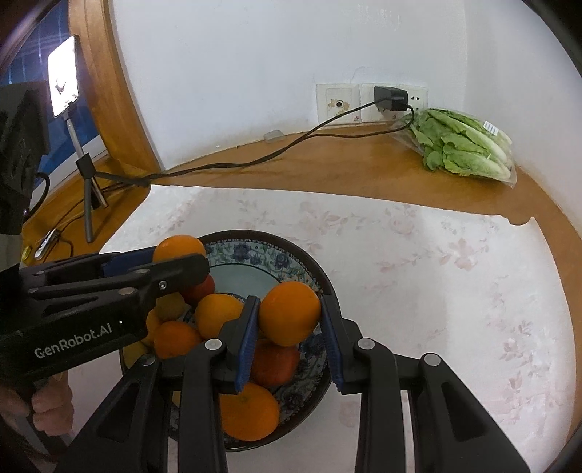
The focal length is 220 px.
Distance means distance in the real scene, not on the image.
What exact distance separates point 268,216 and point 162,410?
211 millimetres

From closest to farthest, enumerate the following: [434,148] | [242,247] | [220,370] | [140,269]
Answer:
[220,370]
[140,269]
[242,247]
[434,148]

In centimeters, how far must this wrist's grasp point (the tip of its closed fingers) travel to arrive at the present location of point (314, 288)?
3.2

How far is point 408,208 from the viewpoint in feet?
0.713

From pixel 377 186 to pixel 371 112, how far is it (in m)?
0.245

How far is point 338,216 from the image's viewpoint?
0.225 meters

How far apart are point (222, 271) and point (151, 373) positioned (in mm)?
133

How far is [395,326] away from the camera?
140mm

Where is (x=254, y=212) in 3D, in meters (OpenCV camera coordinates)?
(-0.042, -0.037, 0.250)

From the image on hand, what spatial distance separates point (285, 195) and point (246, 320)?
0.196 metres

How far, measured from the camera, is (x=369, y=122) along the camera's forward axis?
40.1cm

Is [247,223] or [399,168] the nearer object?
[247,223]

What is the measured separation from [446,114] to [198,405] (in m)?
0.440

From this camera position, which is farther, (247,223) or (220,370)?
(247,223)

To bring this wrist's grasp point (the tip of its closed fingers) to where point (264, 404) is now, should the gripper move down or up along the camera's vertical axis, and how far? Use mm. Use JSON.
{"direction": "down", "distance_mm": 41}

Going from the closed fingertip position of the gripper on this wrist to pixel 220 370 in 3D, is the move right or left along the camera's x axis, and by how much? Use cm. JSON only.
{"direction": "left", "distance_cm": 2.6}

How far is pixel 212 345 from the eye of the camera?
0.074 m

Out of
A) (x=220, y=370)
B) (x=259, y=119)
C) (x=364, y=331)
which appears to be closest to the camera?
(x=220, y=370)

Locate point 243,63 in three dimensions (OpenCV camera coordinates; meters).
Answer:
(-0.084, -0.316, 0.287)

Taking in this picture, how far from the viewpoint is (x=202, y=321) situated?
12.8 cm

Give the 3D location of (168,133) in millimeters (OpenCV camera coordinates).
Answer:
(-237, -215, 344)

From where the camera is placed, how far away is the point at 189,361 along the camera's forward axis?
0.063 m

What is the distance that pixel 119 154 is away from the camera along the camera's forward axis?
32.2 centimetres

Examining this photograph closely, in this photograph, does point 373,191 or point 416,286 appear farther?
point 373,191

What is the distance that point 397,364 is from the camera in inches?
2.68

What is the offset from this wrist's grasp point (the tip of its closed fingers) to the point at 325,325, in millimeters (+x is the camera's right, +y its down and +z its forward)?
(14, 0, -32)

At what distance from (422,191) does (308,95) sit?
0.904 feet
